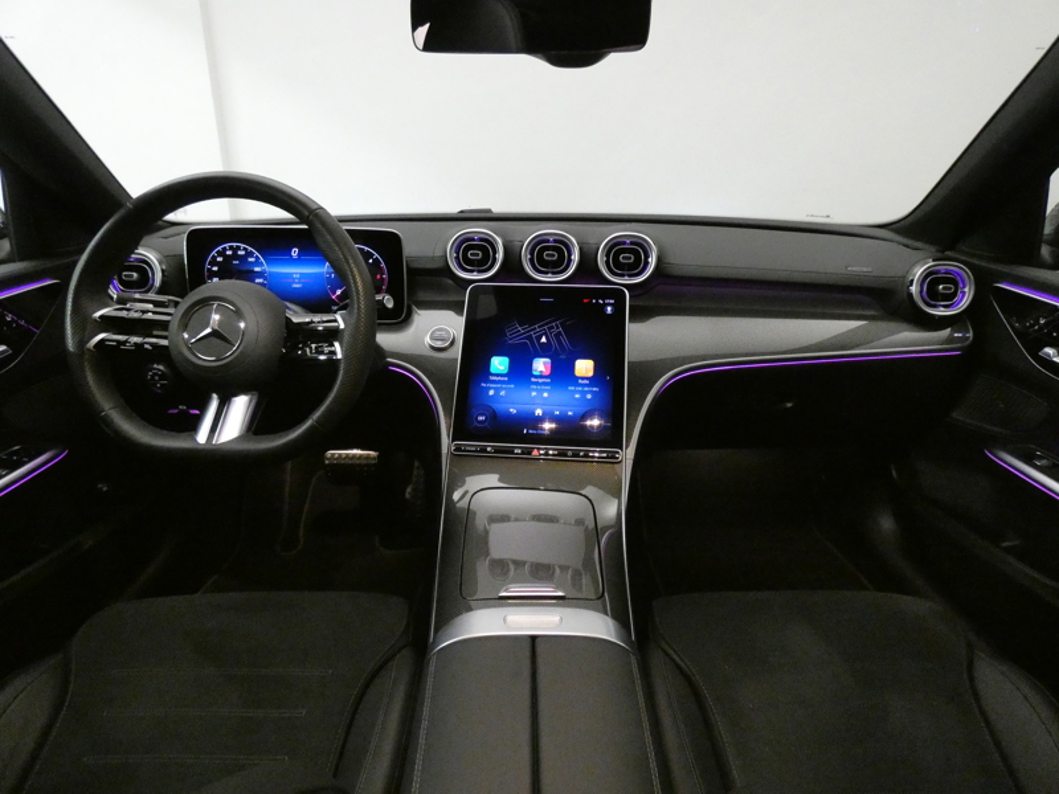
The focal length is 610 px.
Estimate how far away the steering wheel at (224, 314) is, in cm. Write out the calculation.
Edge pixels: (64, 316), (376, 316)
Actual size ≈ 37.9 cm
Size in the image = 376 − 64 = 312 px
Depth = focal length × actual size ÷ size in the image = 610 × 37.9 ÷ 312 = 74.1 cm
